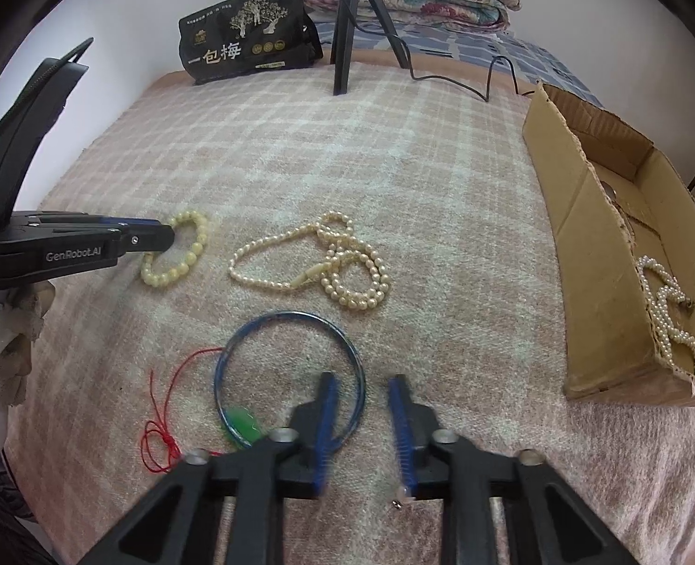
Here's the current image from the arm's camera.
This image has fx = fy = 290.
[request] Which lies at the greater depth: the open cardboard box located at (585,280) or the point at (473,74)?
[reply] The point at (473,74)
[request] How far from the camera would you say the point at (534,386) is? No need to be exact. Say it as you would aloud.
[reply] One hundred nine millimetres
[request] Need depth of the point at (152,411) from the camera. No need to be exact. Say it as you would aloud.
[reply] One hundred fourteen millimetres
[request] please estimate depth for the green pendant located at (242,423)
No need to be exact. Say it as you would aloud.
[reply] One hundred twelve millimetres
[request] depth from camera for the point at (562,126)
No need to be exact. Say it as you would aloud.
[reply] One hundred twenty-four millimetres
